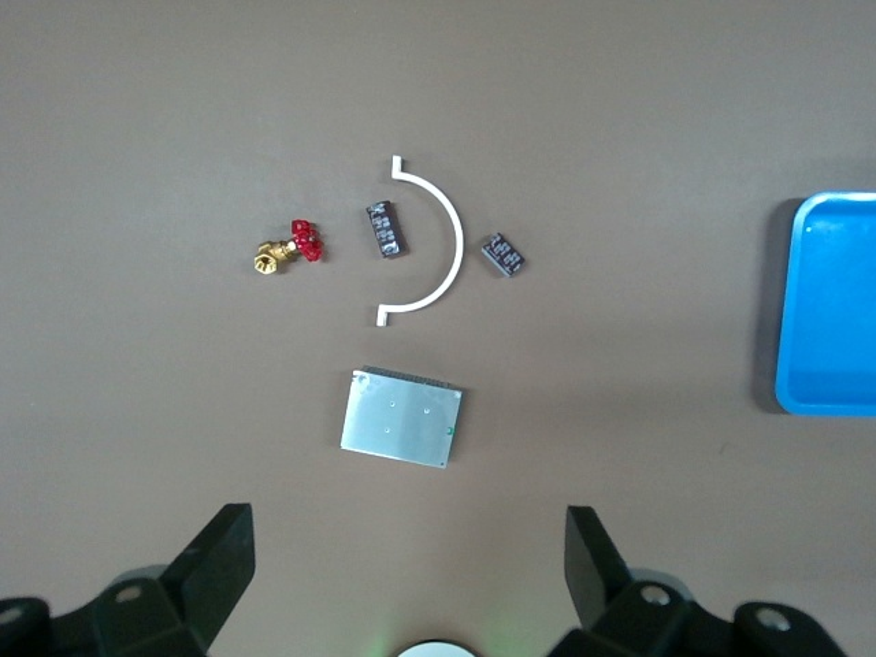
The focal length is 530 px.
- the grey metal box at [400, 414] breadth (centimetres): 13.0
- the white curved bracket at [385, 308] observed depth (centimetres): 62.8
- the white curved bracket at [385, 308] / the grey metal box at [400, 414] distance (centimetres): 12.6
